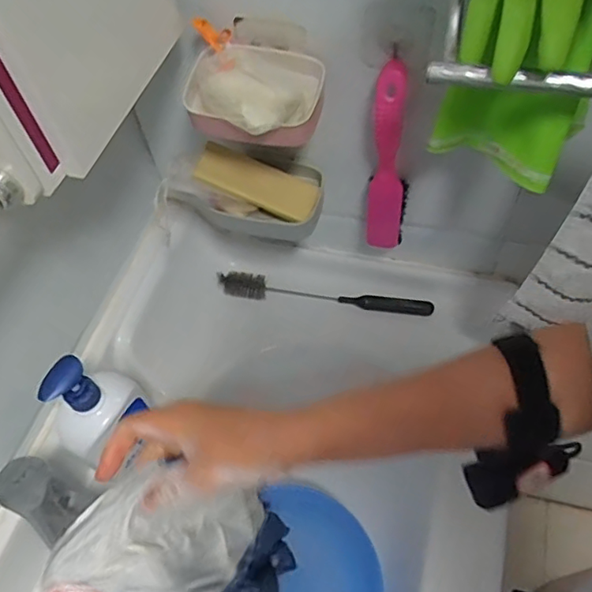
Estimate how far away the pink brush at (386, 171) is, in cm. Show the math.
Edge pixels: (396, 49), (382, 249)
True span across the view ≈ 21.9 cm
Span in the image = sqrt((396 - 382)^2 + (249 - 49)^2) = 200 px
Focal length ≈ 560 px
Depth = focal length * true span / span in the image = 560 * 21.9 / 200 = 61.3 cm
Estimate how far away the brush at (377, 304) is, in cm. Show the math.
Edge pixels: (216, 279), (432, 313)
True span across the view ≈ 29.6 cm
Span in the image = sqrt((432 - 216)^2 + (313 - 279)^2) = 219 px
Depth = focal length * true span / span in the image = 560 * 29.6 / 219 = 75.7 cm
